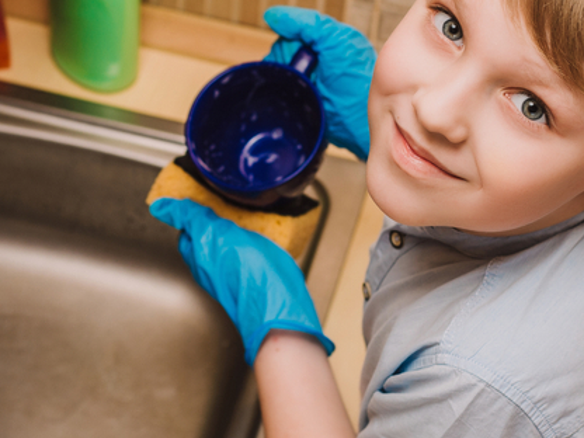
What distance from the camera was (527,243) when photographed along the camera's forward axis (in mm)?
832

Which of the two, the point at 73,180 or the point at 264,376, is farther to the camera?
the point at 73,180

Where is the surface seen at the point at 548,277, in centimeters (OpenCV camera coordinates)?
(17, 4, 81)

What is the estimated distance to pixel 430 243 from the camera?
2.98 ft

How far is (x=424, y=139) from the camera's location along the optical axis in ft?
2.49

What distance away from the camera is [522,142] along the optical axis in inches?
28.5

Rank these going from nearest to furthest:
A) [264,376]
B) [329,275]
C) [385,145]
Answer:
[385,145] → [264,376] → [329,275]

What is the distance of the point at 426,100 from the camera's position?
0.74 m

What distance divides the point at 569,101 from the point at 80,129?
69cm

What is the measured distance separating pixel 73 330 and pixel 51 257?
0.31 ft

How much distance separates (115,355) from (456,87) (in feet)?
2.18

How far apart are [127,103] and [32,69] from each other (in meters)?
0.11

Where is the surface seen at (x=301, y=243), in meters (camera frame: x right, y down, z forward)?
(0.01, 0.02, 1.11)

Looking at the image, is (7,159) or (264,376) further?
(7,159)

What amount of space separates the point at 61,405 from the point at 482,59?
696mm

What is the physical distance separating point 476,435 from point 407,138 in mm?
193

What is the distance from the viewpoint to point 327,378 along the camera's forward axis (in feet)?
3.21

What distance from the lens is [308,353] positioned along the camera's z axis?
3.22ft

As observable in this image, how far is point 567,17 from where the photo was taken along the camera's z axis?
0.68 metres

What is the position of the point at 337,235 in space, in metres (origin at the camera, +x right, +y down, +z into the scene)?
(0.04, 0.02, 1.21)

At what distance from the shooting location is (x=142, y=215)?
1.30 meters

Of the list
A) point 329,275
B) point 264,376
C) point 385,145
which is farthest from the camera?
point 329,275

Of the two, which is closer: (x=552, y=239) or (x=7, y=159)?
(x=552, y=239)
